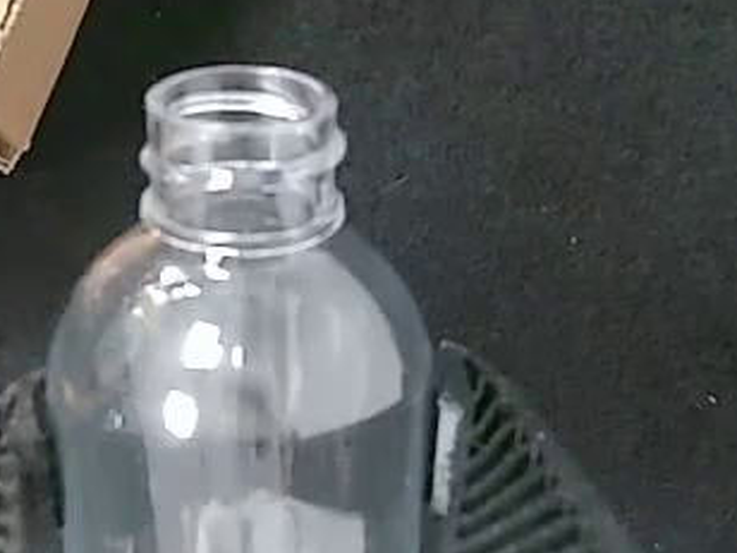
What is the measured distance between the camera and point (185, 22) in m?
0.202

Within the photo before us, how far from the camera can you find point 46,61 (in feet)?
0.582

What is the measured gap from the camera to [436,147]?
20.6cm

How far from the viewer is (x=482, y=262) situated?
0.205 meters

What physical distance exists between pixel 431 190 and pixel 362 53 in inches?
1.14

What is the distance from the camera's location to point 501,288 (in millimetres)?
205

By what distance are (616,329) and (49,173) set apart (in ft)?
0.360

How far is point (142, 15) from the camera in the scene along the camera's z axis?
0.201m

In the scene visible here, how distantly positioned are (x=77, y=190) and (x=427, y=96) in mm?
68

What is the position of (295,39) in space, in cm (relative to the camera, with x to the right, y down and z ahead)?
(-1.4, -4.5, 20.4)

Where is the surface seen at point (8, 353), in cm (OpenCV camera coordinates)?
(-6.6, 1.4, 19.5)

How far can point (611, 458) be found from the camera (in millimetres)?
206

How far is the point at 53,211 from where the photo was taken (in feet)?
0.648

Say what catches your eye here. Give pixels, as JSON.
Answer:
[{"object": "uncapped bottle", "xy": [238, 180]}]
